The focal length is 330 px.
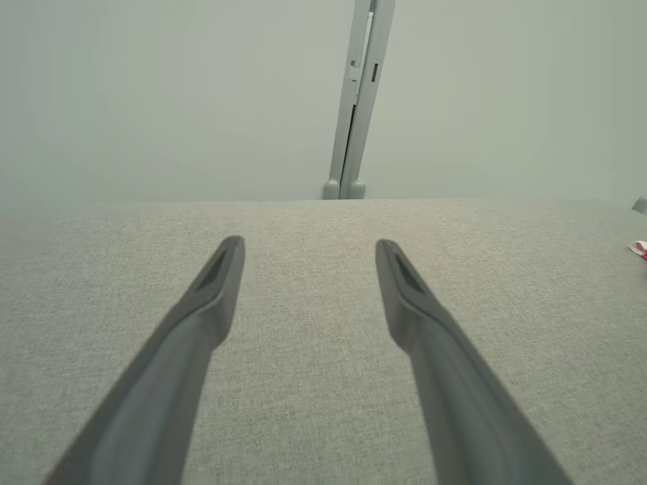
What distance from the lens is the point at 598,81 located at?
811 millimetres

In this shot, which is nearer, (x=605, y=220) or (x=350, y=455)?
(x=350, y=455)

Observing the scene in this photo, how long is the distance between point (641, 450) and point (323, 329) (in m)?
0.208

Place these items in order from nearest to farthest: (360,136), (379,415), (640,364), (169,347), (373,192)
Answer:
(169,347)
(379,415)
(640,364)
(360,136)
(373,192)

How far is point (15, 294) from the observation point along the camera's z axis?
22.5 cm

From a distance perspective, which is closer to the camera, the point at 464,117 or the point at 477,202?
the point at 477,202

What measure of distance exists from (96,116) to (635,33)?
1.196 metres

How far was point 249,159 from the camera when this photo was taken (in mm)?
708

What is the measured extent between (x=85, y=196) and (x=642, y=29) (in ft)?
4.309

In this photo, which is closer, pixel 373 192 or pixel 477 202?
pixel 477 202

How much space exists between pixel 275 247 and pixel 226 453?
0.596ft

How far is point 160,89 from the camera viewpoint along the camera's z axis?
0.582 meters

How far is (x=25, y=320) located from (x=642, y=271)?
584mm

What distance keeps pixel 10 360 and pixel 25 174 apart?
605mm

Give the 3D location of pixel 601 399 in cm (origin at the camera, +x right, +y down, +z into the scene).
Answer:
(18.7, 10.6, 22.9)

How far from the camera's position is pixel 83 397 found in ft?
0.575

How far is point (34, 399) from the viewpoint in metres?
0.169

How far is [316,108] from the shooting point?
686 millimetres

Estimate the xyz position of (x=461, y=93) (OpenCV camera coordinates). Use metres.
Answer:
(0.309, -0.334, 0.744)

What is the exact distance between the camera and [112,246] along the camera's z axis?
11.23 inches

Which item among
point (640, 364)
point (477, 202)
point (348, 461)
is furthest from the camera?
point (477, 202)

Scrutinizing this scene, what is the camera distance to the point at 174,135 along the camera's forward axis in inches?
25.02

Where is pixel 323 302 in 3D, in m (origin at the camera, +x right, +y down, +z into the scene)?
(0.000, 0.047, 0.262)
